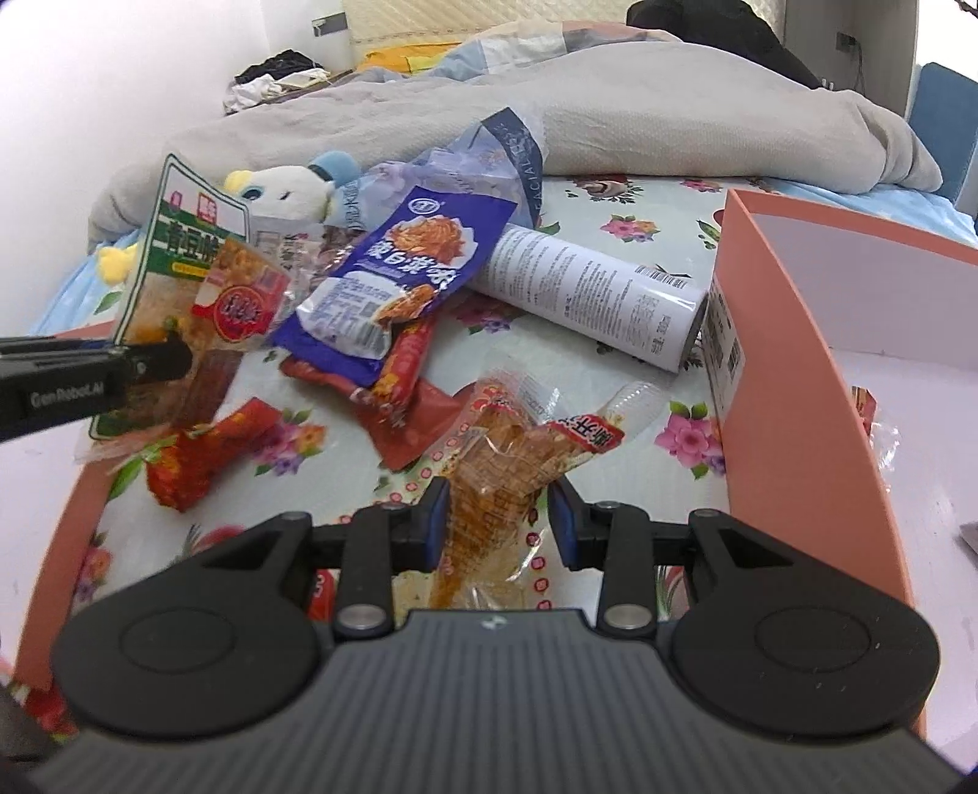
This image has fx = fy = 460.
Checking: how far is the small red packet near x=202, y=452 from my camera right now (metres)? around 0.224 m
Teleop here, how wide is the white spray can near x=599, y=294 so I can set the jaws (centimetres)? around 5.5 cm
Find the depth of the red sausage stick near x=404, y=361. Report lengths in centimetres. around 26.3 cm
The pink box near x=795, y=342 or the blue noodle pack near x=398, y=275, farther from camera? the blue noodle pack
